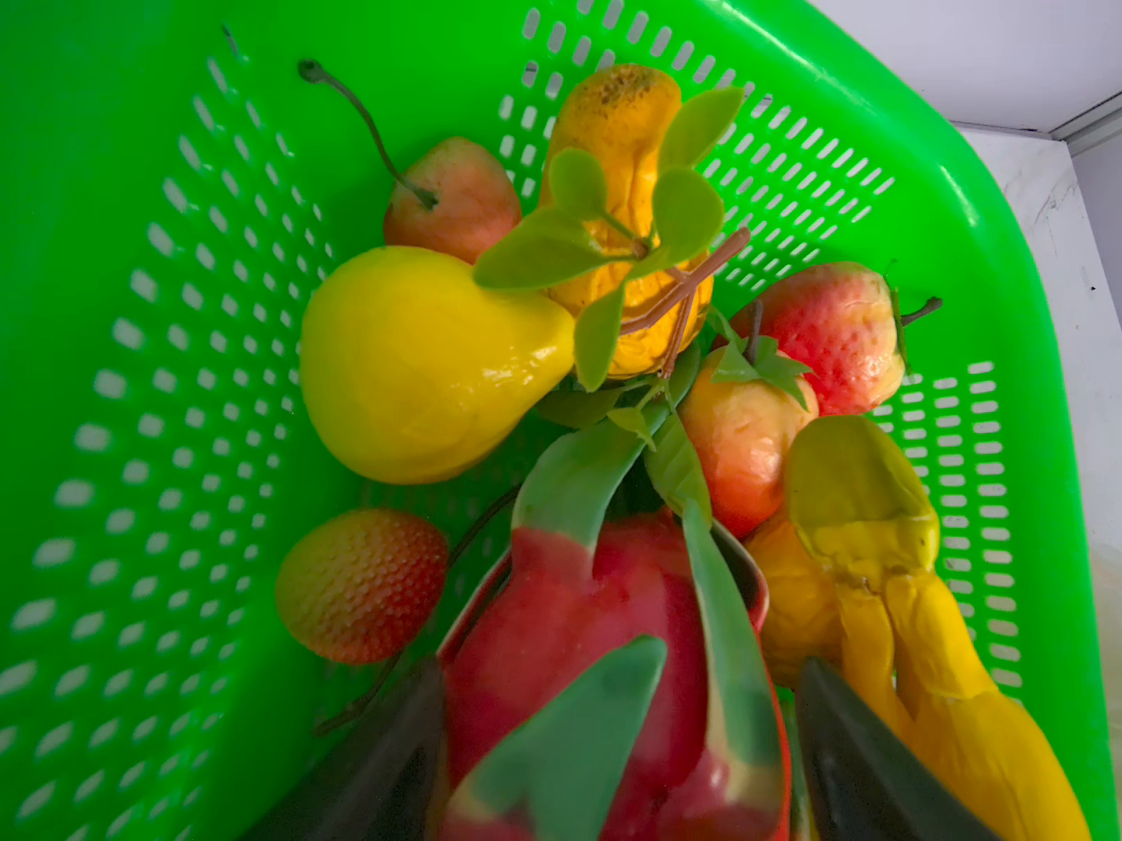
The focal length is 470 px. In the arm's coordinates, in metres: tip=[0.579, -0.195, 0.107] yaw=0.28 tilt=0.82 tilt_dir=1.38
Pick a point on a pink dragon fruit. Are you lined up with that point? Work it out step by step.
Pink dragon fruit: at (583, 603)
Going straight down, the gripper lands at: (621, 688)
Offset right in the image ≈ -0.007 m
Offset up in the image ≈ 0.016 m
Image right, in the arm's axes = (cos(yaw), sin(yaw)) = (cos(0.28), sin(0.28)) = (0.961, 0.276)
Image up, in the arm's axes = (-sin(yaw), cos(yaw)) = (-0.276, 0.961)
Move = offset right × image right + offset up × image up = -0.007 × (0.961, 0.276) + 0.016 × (-0.276, 0.961) = (-0.011, 0.013) m
New position = tip + move = (0.579, -0.195) + (-0.011, 0.013) = (0.568, -0.182) m
Distance to move = √((-0.011)² + 0.013²) = 0.017 m
Lined up (within 0.02 m)? 0.017 < 0.02, so yes
